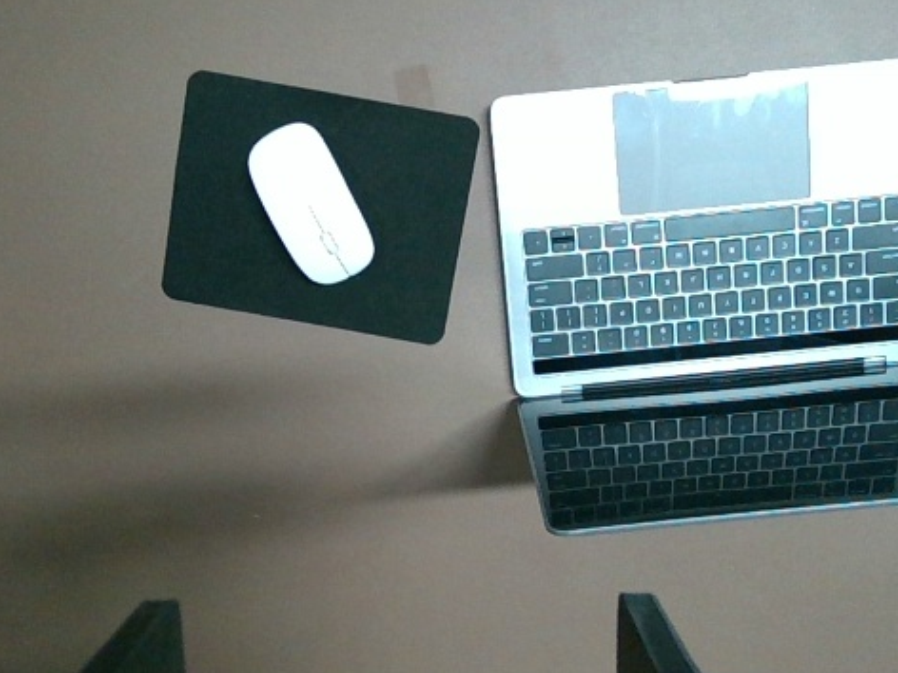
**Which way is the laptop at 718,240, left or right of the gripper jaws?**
Right, judging by the image.

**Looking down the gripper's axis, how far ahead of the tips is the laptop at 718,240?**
It's 36.5 cm.

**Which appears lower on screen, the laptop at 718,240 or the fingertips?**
The fingertips are lower in the 2D image.

